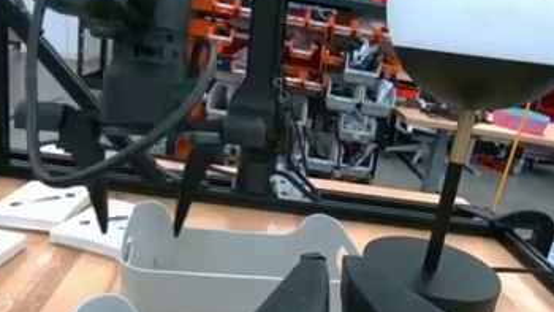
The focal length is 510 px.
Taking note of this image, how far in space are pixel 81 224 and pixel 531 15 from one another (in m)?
0.481

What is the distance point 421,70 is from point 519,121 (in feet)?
6.557

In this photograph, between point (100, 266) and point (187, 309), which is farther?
point (100, 266)

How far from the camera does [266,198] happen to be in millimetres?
717

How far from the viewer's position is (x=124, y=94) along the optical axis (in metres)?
0.362

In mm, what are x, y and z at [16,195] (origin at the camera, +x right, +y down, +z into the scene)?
(-307, 47, 602)

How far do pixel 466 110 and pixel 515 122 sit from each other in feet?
6.440

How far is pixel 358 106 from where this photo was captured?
7.167 feet

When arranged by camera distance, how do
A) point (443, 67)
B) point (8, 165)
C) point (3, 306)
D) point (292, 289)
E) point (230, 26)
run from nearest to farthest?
1. point (292, 289)
2. point (3, 306)
3. point (443, 67)
4. point (8, 165)
5. point (230, 26)

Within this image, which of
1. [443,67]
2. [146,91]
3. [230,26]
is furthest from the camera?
[230,26]

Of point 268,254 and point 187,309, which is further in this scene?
point 268,254

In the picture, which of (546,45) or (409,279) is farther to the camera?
(409,279)

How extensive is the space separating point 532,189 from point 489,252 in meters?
3.583

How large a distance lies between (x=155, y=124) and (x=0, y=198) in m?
0.360

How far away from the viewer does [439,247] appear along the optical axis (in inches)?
21.74

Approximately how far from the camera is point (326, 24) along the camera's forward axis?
7.172ft

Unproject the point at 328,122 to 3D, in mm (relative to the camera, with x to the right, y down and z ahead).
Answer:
(234, -147, 2321)

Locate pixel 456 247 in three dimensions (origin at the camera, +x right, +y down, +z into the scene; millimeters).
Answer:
(244, 125, 683)

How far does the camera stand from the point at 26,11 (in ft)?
2.164

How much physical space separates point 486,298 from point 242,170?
362 mm

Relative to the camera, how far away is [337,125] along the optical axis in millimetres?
2270

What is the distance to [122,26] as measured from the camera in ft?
1.172

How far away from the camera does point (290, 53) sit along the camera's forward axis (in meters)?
2.238
